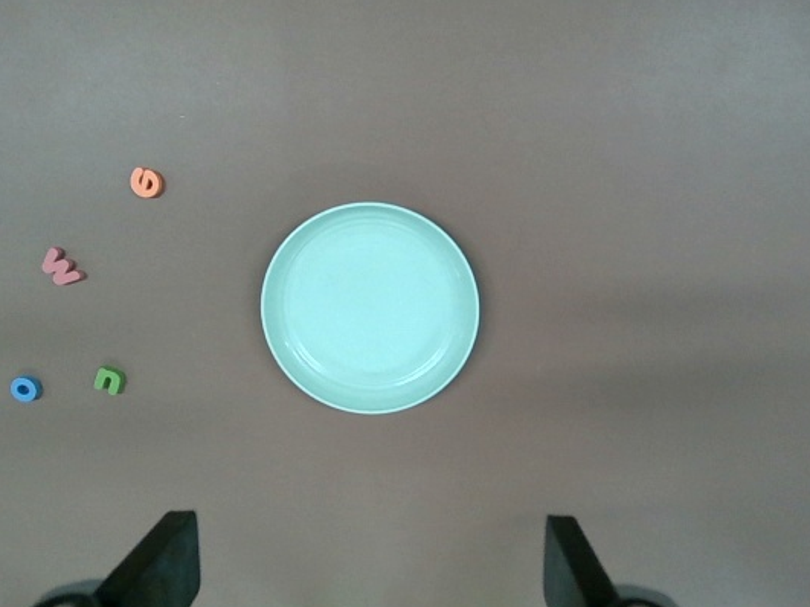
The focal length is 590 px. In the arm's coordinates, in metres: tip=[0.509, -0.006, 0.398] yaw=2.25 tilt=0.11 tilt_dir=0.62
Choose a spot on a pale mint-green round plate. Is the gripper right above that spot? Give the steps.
Pale mint-green round plate: at (369, 289)
Where the gripper would land: (402, 283)
Gap right in the picture ~ -0.031 m
Gap up in the picture ~ -0.006 m
Picture right, in the arm's axes = (cos(yaw), sin(yaw)) = (cos(2.25), sin(2.25)) = (-0.628, 0.778)
Picture up, in the arm's axes = (-sin(yaw), cos(yaw)) = (-0.778, -0.628)
Move = gap right * picture right + gap up * picture up = -0.031 * (-0.628, 0.778) + (-0.006) * (-0.778, -0.628) = (0.024, -0.020) m
New position = tip + move = (0.509, -0.006) + (0.024, -0.020) = (0.533, -0.026) m
Distance to move = sqrt(0.024**2 + (-0.020)**2) = 0.031 m
Lined up (within 0.02 m)? 0.031 >= 0.02, so no
